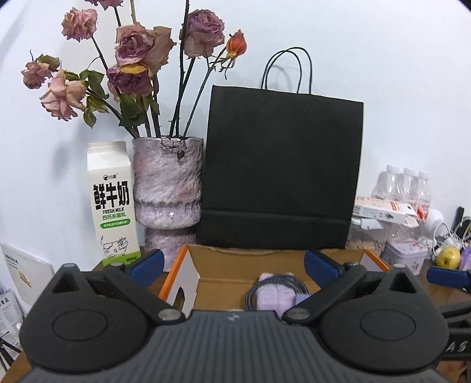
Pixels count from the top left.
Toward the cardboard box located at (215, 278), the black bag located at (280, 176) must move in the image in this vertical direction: down.
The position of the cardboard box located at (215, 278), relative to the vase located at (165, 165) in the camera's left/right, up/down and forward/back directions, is 6.9 centimetres to the right, 18.6 centimetres down and 4.2 centimetres forward.
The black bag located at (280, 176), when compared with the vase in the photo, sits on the right.
